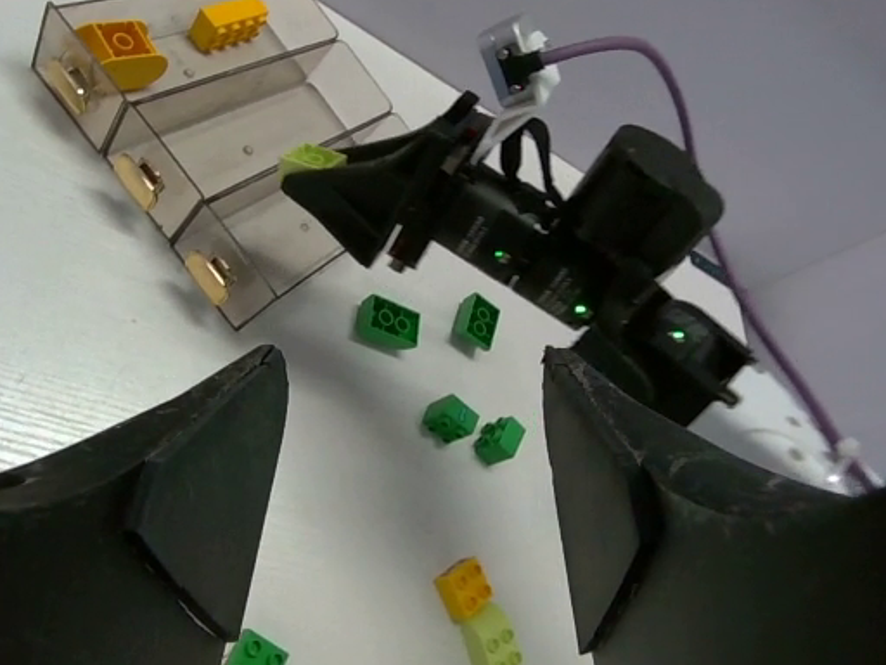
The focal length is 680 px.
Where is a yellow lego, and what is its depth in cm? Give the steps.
Pixel: (229, 23)
Opposite edges: (190, 34), (266, 12)
Apparent span = sqrt((266 - 190)**2 + (34 - 12)**2) = 79 px
Real span ~ 6.8 cm
Depth = focal length * real span / apparent span = 680 * 6.8 / 79 = 58.5 cm
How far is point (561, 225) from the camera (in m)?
0.39
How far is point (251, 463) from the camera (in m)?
0.12
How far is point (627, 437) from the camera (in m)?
0.09
